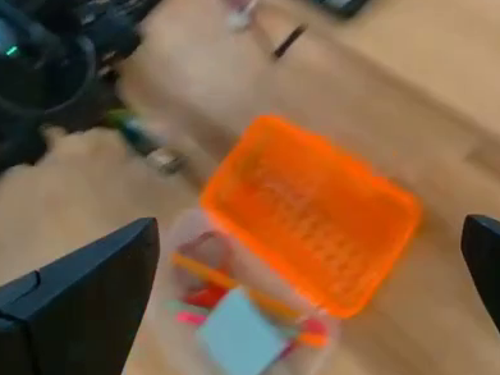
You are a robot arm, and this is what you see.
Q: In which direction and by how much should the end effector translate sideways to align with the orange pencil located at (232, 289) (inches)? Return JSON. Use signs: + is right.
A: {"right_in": -2.3}
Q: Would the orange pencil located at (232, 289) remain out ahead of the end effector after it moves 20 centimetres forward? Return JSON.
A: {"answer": true}
